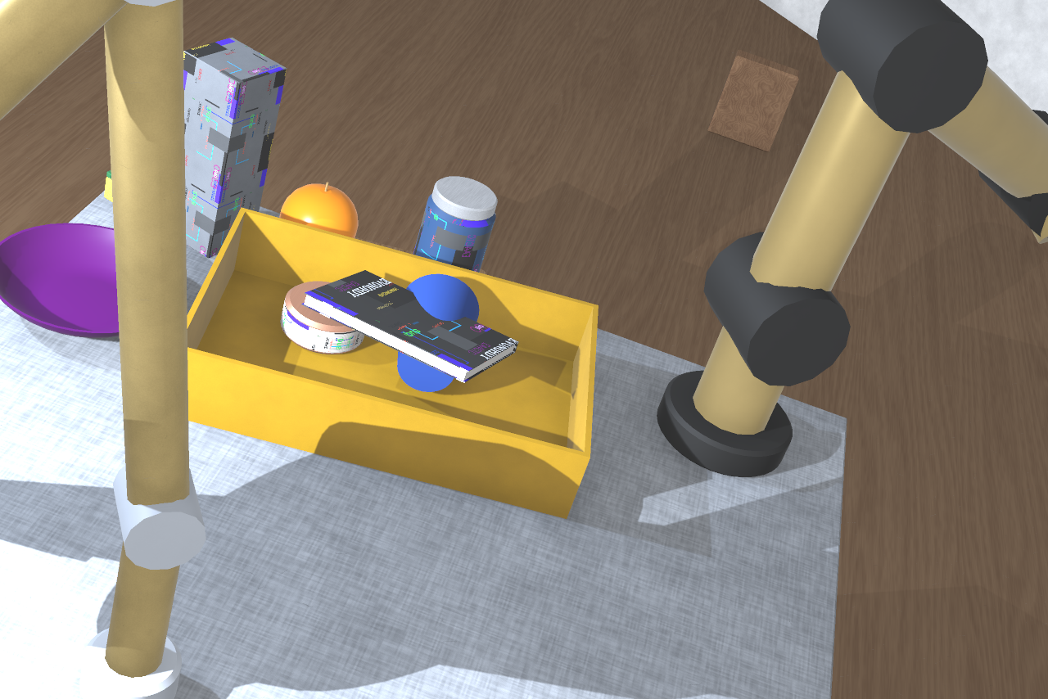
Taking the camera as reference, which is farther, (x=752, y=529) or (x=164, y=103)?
(x=752, y=529)

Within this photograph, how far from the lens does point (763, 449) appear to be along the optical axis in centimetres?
144.8

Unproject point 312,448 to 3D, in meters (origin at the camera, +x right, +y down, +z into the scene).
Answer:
(-0.191, 0.089, 1.309)

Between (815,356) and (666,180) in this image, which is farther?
(666,180)

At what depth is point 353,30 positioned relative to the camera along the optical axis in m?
3.833

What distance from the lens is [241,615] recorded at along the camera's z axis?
1131mm

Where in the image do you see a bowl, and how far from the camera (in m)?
(62,278), 1.416 m

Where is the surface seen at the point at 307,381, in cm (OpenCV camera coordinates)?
(-19.0, 2.8, 127.2)

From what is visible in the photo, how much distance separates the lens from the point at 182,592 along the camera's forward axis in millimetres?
1135

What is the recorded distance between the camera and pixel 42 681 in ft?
3.383

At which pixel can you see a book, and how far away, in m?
(410, 325), 1.368 m

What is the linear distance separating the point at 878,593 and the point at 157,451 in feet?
6.077

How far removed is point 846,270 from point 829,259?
2.188 meters

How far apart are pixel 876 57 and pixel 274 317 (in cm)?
63.6

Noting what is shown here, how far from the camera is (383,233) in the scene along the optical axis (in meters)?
3.033

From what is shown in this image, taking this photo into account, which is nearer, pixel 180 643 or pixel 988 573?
pixel 180 643

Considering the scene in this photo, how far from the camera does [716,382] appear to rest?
144.4cm

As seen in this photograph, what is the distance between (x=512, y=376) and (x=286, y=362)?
23.5cm

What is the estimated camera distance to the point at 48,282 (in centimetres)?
140.5
